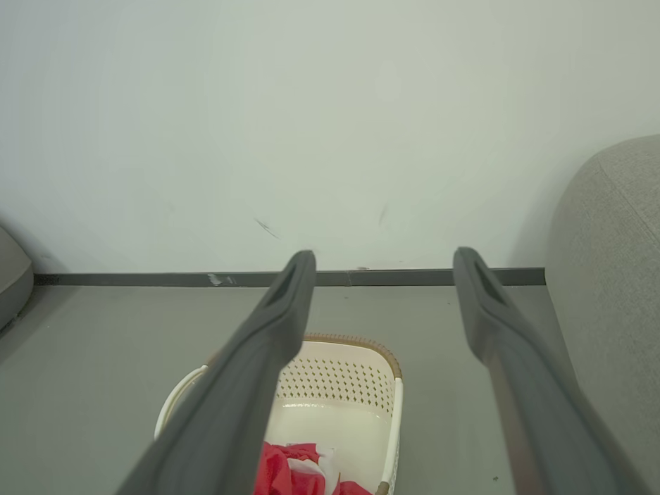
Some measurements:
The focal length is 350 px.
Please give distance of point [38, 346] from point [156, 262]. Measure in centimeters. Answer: 34.0 centimeters
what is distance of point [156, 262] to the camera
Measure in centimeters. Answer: 91.4 centimeters
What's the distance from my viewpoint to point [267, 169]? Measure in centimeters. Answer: 65.0 centimeters
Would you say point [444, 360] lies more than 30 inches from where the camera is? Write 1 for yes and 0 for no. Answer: 0
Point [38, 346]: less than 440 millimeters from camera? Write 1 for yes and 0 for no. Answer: 0
